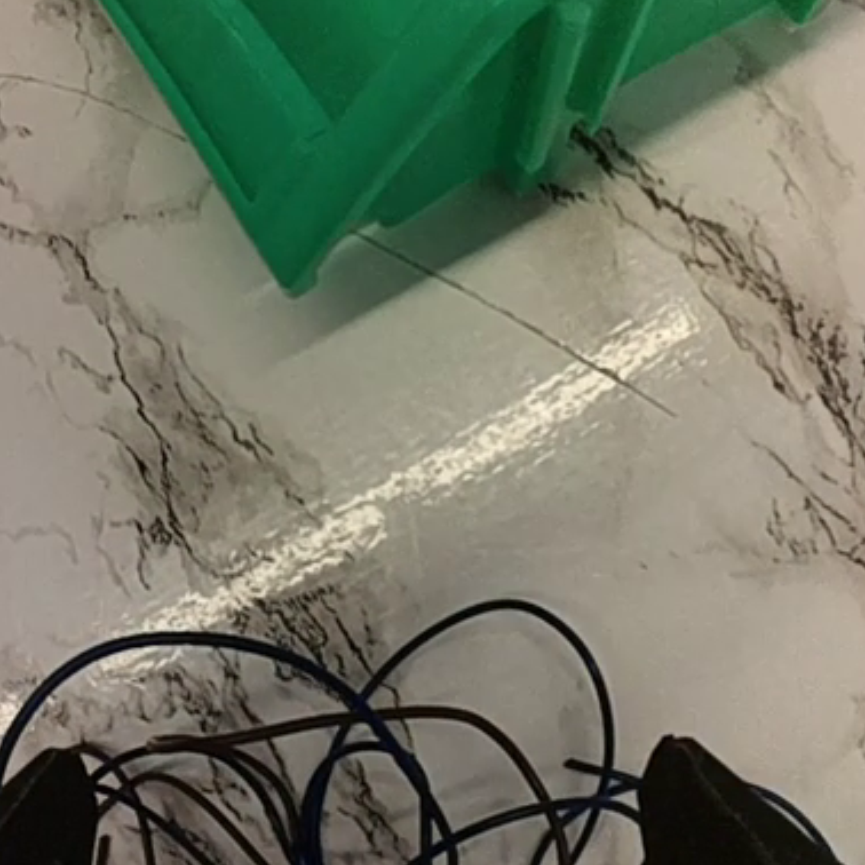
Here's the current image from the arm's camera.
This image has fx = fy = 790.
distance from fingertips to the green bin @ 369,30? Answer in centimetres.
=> 15.5
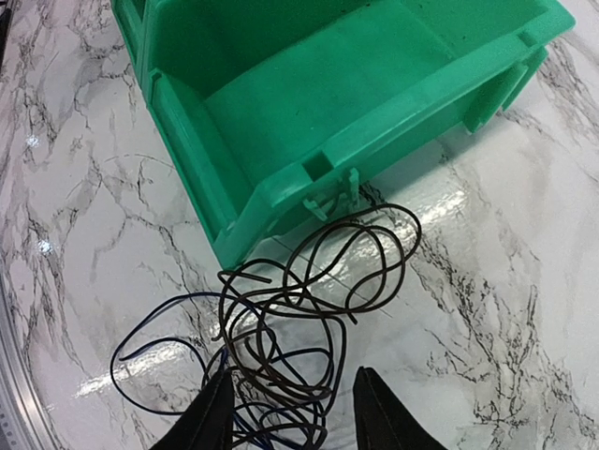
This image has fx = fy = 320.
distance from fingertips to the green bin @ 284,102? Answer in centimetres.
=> 14.6
